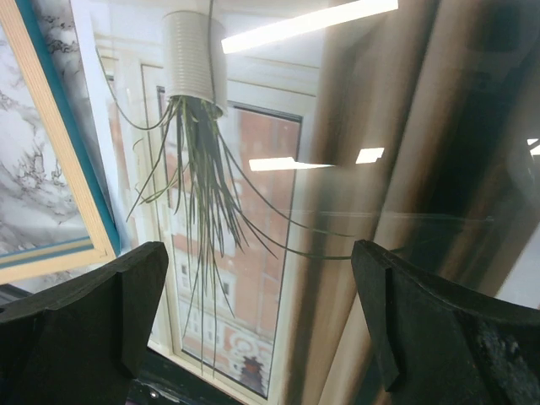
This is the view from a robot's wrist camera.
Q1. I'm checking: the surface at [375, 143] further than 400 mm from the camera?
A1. No.

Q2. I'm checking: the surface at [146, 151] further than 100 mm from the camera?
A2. Yes.

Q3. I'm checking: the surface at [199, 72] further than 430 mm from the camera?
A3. No.

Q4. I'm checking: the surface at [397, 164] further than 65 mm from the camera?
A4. Yes.

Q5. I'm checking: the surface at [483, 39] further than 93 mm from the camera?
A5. Yes.

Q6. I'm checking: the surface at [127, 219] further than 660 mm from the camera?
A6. No.

